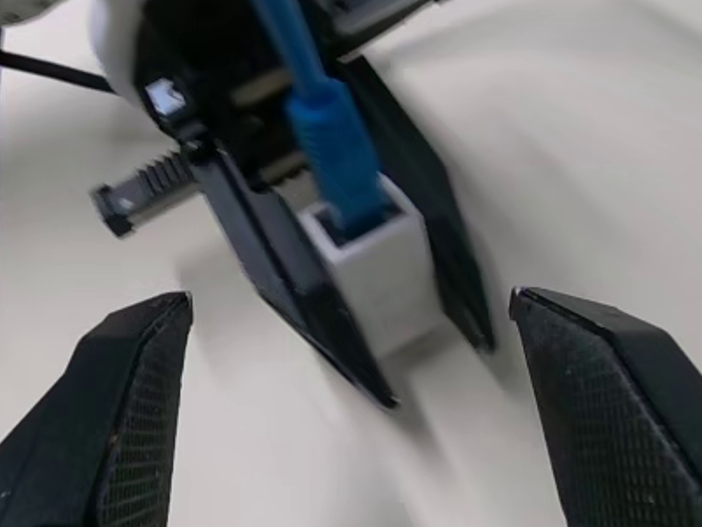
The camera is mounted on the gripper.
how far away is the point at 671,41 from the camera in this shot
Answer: ~8.4 in
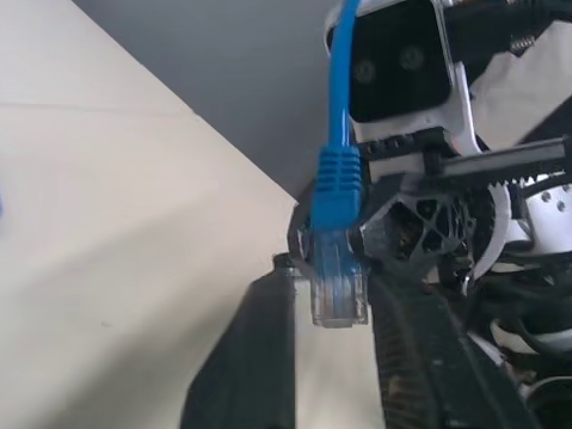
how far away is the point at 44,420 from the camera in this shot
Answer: ~7.8 in
